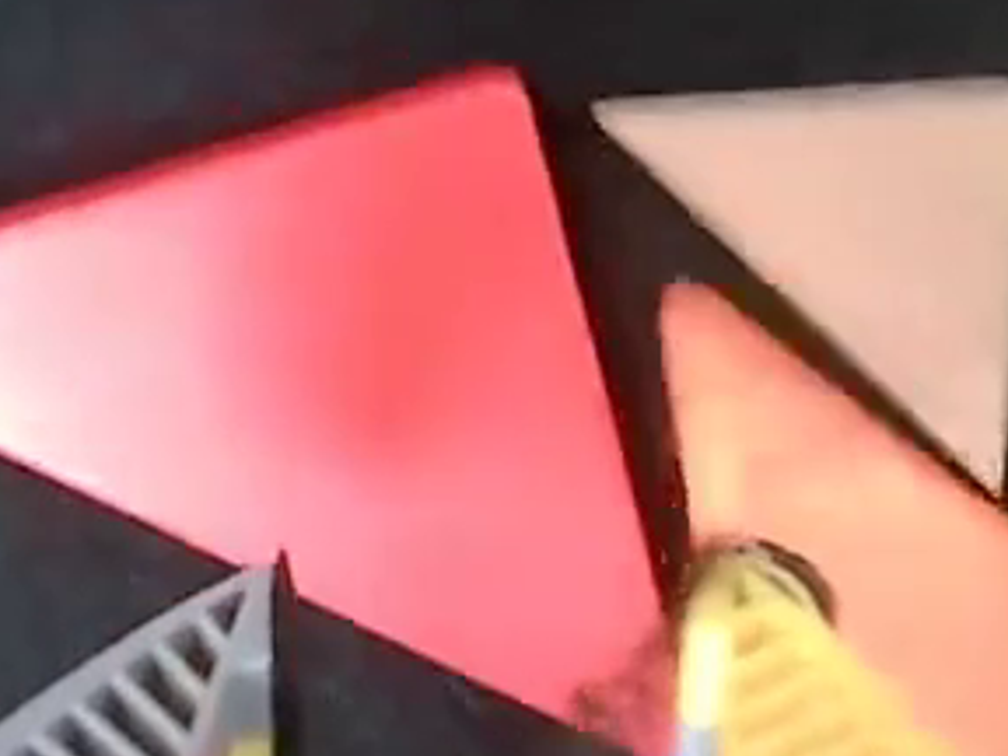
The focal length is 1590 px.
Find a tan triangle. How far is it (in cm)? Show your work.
Pixel: (869, 201)
Endpoints: (792, 302), (1002, 82)
Size in the image = √((1002 - 792)² + (302 - 82)²) = 304 px
True size ≈ 2.4 cm
Distance from the camera = focal length · true size / size in the image = 1590 · 2.4 / 304 = 12.6 cm
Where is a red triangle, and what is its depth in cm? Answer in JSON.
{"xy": [271, 341], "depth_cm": 13.0}
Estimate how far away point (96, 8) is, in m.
0.131
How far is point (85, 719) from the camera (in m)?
0.107
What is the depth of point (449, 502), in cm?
13.5
